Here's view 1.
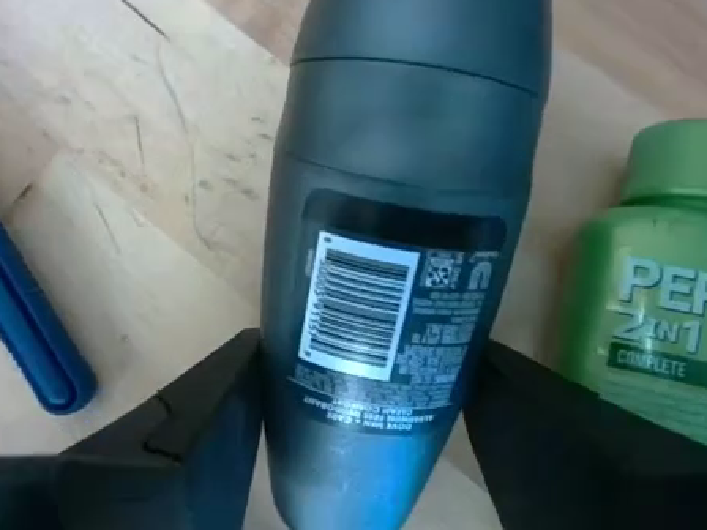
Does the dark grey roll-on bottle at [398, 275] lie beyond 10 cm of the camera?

No.

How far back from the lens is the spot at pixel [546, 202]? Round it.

12 cm.

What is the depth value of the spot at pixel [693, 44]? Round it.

12 cm.

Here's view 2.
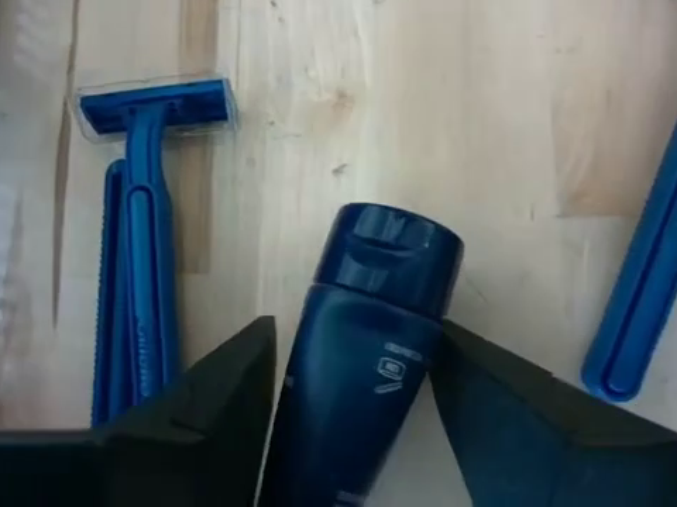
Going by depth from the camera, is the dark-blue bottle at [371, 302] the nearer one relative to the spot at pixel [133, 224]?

Yes.

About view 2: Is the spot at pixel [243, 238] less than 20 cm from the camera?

Yes.

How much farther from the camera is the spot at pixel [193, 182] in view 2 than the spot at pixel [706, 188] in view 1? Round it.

2 cm.

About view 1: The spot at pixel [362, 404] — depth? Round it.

8 cm.

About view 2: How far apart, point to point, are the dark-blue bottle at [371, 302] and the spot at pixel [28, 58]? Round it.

12 cm.

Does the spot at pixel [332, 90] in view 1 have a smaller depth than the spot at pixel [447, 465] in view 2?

Yes.

